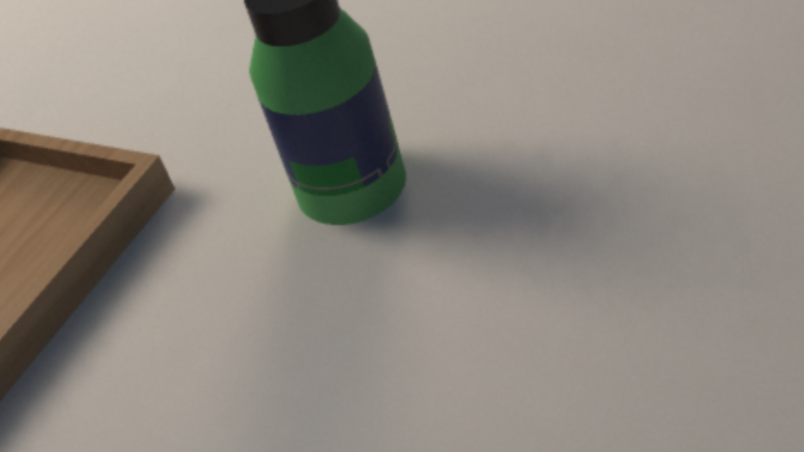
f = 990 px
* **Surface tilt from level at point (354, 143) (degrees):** 90 deg
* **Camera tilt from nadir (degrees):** 47 deg
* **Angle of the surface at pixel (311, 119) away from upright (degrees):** 1 deg
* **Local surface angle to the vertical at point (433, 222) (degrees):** 90 deg
